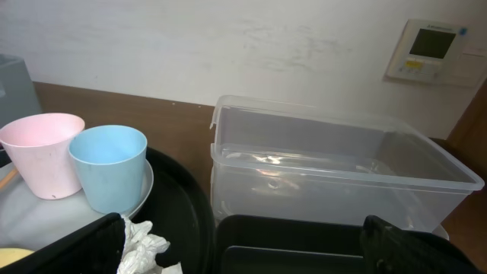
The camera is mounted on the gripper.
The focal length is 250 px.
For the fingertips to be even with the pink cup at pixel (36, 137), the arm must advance 19 cm.
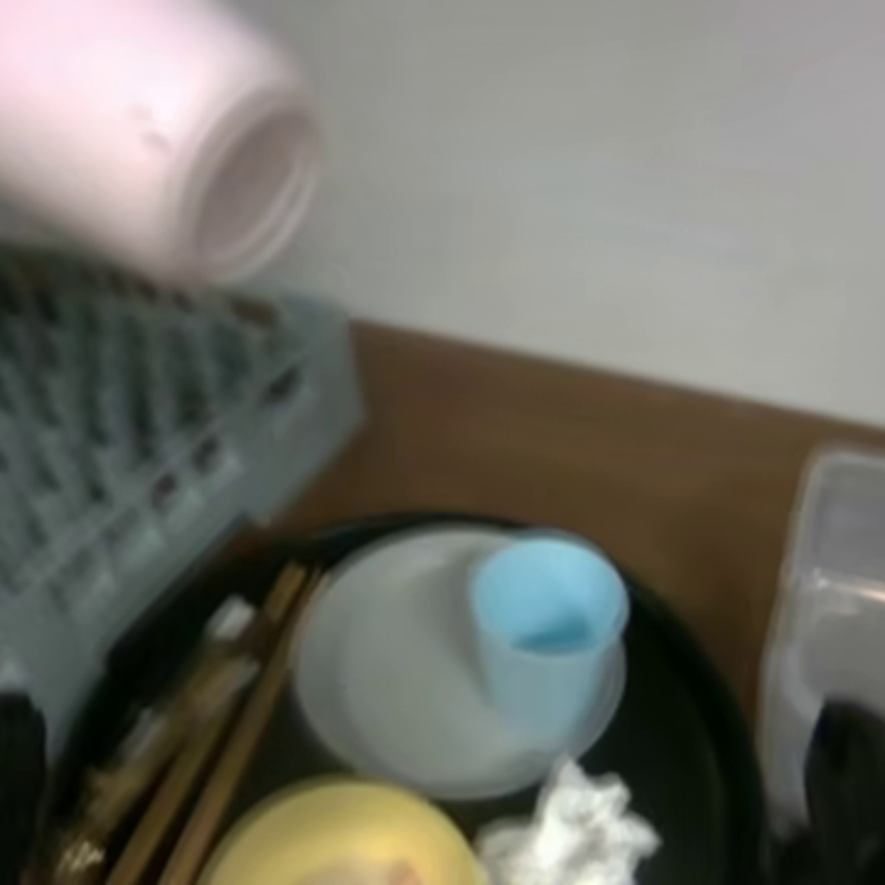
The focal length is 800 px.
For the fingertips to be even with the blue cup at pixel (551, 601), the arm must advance 29 cm.
